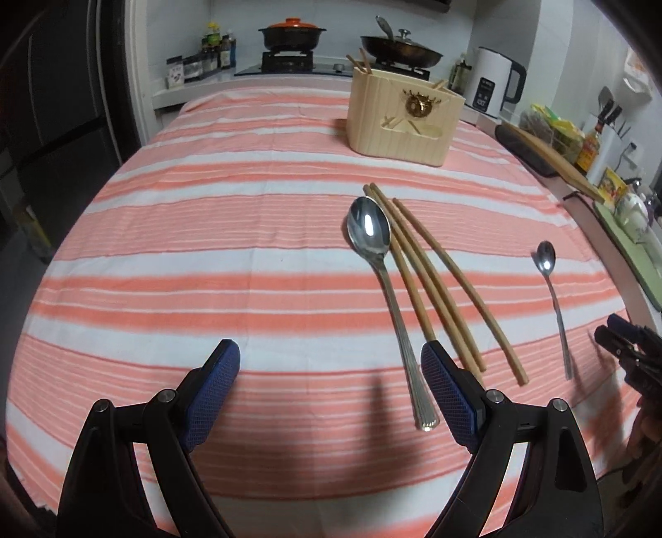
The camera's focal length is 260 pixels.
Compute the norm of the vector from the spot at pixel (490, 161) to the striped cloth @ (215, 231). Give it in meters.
0.539 m.
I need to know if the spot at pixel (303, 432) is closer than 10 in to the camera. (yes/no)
Yes.
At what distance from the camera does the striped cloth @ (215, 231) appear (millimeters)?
223 mm.
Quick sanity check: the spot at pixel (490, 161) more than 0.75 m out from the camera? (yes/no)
No.
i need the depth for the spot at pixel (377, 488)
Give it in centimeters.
10.7 cm.
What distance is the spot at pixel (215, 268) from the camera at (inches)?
7.7 in.
